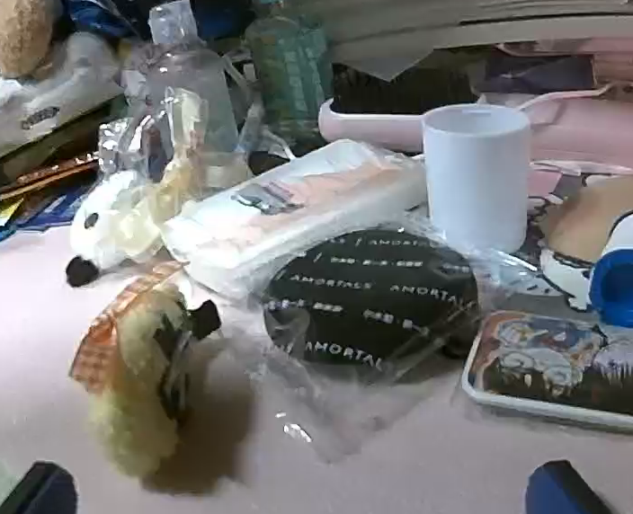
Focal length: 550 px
From the look of it, pixel x=442, y=319 is 15 cm from the camera.
From where the picture was taken, pixel x=289, y=504 is about 12 cm away.
The distance from the camera to pixel x=399, y=441 comes out to 14 cm.
The camera sees pixel x=236, y=359 at a depth of 18 cm.
The distance from pixel x=21, y=277 to pixel x=399, y=441 is 22 cm.
When pixel x=147, y=424 and pixel x=546, y=107 are compared by camera distance, the farther is pixel x=546, y=107.
